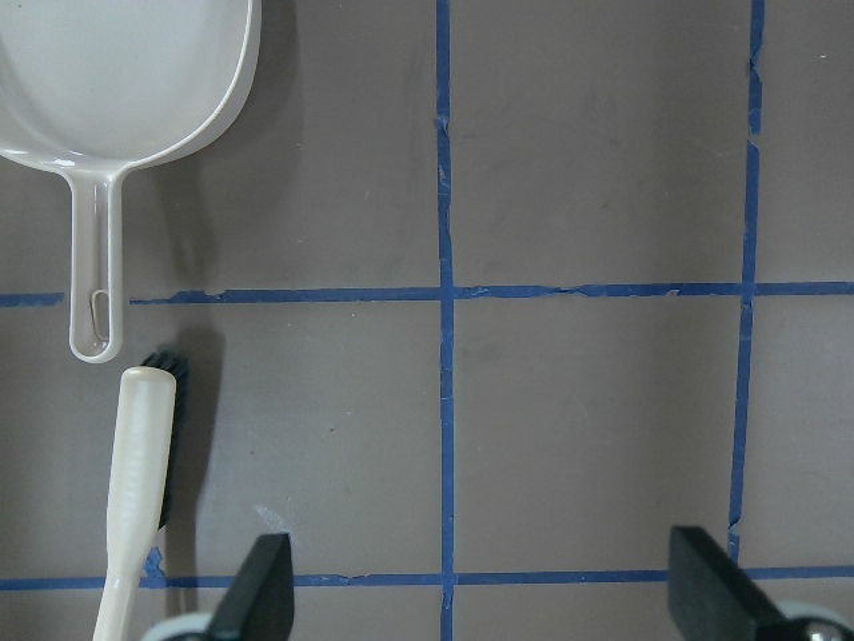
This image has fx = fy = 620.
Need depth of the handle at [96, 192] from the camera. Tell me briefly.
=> 0.410 metres, roughly.
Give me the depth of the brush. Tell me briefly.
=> The depth is 0.443 metres.
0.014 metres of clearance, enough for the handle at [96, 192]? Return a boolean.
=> false
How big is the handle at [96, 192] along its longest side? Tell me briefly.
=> It's about 0.124 metres long.
